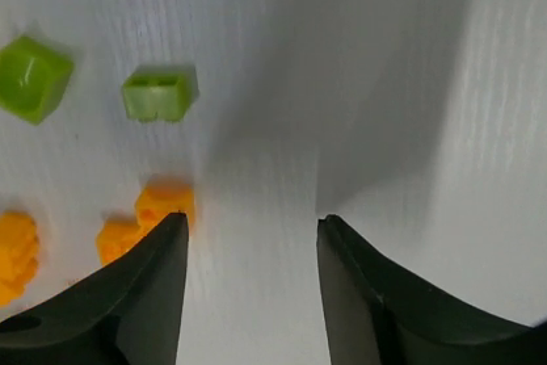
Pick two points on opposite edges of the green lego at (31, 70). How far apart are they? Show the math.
True size ≈ 2.0 cm
Edges: (11, 112), (44, 46)
Size in the image = √((44 - 11)² + (112 - 46)²) = 74 px
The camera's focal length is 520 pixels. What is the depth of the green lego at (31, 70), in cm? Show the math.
Distance = focal length · true size / size in the image = 520 · 2.0 / 74 = 14.1 cm
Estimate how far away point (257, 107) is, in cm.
14.0
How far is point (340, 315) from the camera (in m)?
0.12
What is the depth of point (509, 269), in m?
0.15
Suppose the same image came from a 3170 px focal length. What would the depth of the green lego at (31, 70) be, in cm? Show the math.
Distance = focal length · true size / size in the image = 3170 · 2.0 / 74 = 85.7 cm
